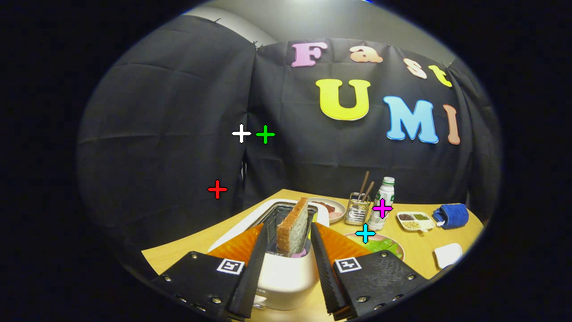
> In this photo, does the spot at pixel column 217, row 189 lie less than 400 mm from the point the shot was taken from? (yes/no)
No
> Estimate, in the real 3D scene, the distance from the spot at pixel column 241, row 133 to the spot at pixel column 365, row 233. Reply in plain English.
distance from the spot at pixel column 241, row 133 to the spot at pixel column 365, row 233 is roughly 894 mm
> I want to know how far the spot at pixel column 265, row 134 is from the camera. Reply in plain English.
Judging by eye, the spot at pixel column 265, row 134 is 878 mm from the camera.
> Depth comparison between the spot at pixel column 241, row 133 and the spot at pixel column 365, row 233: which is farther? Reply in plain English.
For the spot at pixel column 241, row 133 versus the spot at pixel column 365, row 233, the deeper object is the spot at pixel column 241, row 133.
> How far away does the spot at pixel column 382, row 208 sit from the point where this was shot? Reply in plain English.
The camera sees the spot at pixel column 382, row 208 at a depth of 369 mm.
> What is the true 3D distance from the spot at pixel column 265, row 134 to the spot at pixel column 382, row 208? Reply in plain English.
The direct distance between the spot at pixel column 265, row 134 and the spot at pixel column 382, row 208 works out to 770 mm.
